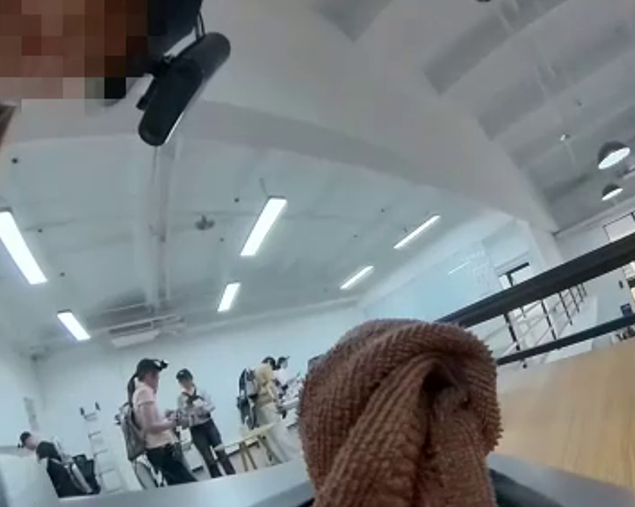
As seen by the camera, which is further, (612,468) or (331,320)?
(331,320)

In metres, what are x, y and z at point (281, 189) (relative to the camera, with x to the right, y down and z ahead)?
(-0.590, -1.022, 4.594)

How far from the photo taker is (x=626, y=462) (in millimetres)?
113

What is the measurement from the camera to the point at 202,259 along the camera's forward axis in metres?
5.66

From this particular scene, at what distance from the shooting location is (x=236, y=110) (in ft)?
4.29

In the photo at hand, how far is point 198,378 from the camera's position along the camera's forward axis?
6356mm

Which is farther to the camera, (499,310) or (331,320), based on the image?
(331,320)

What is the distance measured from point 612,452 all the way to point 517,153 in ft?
20.30

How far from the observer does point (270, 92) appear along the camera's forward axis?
1454 mm

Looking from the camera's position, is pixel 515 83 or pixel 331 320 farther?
pixel 331 320

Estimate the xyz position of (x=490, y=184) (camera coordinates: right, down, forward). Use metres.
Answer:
(2.119, -0.991, 3.027)

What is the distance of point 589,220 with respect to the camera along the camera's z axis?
515.5 cm

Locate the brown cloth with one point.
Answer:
(400, 425)

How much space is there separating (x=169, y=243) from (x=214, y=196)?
49.43 inches

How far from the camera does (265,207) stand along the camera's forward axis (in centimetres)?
342.9

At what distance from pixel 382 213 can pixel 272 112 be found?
5066mm

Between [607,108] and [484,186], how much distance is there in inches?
153.24

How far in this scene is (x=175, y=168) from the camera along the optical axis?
333.3 centimetres
